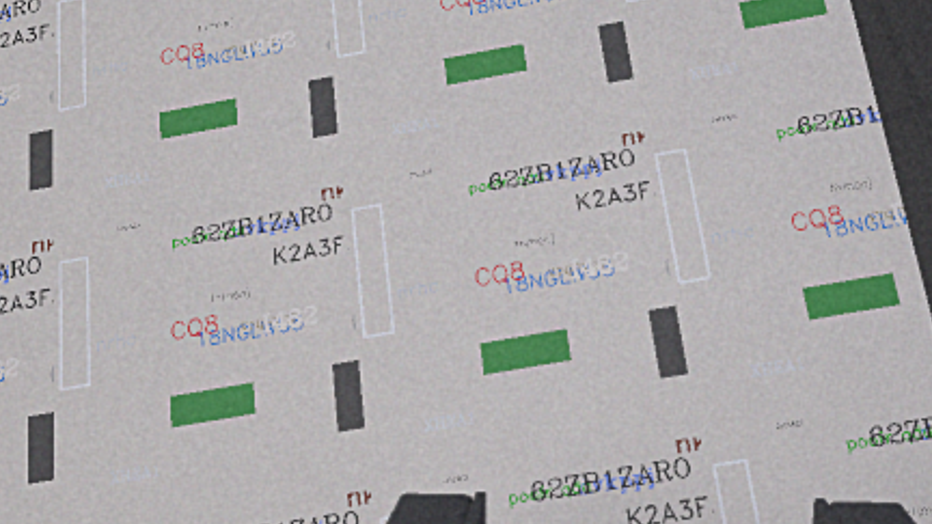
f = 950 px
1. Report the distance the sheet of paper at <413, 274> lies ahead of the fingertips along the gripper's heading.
6.0 centimeters
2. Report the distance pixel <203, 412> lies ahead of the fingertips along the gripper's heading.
5.0 centimeters
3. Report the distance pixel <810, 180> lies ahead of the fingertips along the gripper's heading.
6.2 centimeters
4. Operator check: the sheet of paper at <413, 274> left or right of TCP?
Left
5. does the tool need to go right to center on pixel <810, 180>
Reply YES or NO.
YES
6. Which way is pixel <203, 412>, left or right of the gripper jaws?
Left
